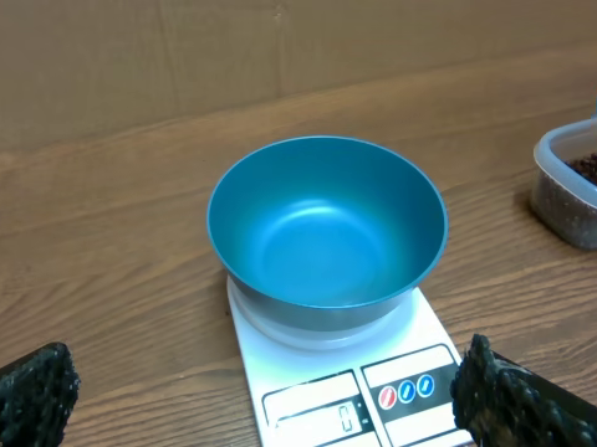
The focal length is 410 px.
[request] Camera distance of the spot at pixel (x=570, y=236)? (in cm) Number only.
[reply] 39.5
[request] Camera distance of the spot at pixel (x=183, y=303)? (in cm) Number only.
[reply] 35.5
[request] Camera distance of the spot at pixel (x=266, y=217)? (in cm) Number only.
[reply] 35.5
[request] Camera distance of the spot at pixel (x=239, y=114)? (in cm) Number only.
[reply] 57.0
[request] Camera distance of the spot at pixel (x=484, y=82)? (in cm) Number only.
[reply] 62.5
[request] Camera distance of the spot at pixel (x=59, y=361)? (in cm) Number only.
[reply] 8.7
